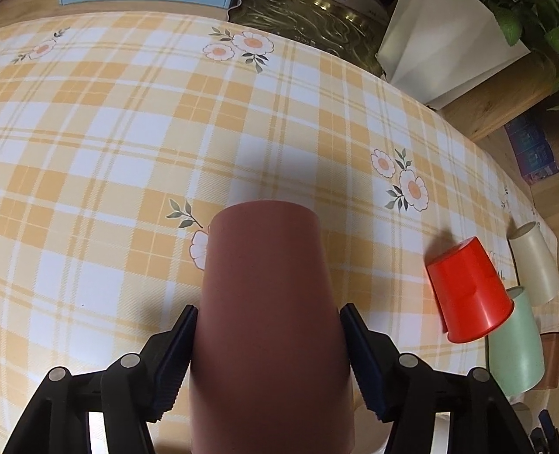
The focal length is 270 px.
Is the camera closer to the dusty-pink cup @ (x=270, y=341) than to pixel (x=294, y=173)? yep
Is the camera closer to pixel (x=446, y=102) than to pixel (x=417, y=301)? nope
Is the camera closer to pixel (x=316, y=308) than to pixel (x=353, y=253)? yep
Is the camera closer to the flower vase @ (x=445, y=44) than to pixel (x=243, y=441)? nope
what depth is pixel (x=368, y=156) at
Report lengths in inches. 8 inches
Please give distance of the dusty-pink cup @ (x=270, y=341) from the flower vase @ (x=445, y=44). Report lengths in inches. 12 inches
